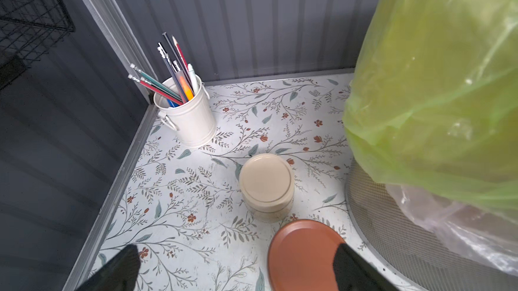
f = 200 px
[request] The distance from the gripper fingertips to the jar at <267, 183> is what?
[reply] Looks like 18.8 cm.
